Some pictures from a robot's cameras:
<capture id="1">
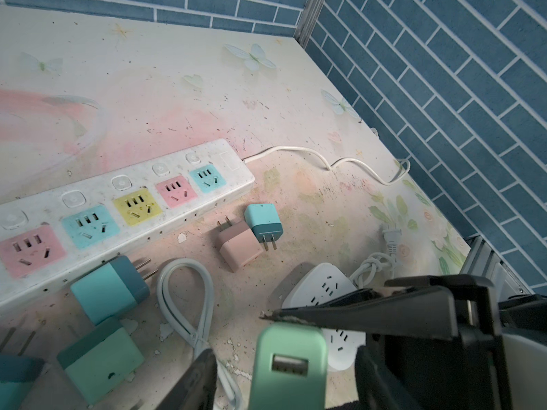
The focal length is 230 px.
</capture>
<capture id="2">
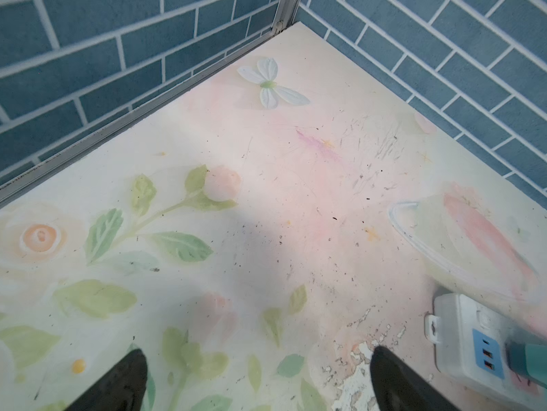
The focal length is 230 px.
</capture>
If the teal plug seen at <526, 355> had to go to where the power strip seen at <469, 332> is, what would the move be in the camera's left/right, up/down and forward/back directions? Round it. left: 4 centimeters; up: 1 centimeter; forward: 1 centimeter
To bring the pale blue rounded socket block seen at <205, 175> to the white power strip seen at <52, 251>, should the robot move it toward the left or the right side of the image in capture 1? left
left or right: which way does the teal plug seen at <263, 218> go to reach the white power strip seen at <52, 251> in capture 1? left
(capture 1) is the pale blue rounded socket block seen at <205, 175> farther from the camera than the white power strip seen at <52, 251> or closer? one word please farther
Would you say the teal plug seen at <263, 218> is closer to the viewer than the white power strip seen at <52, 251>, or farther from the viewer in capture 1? farther
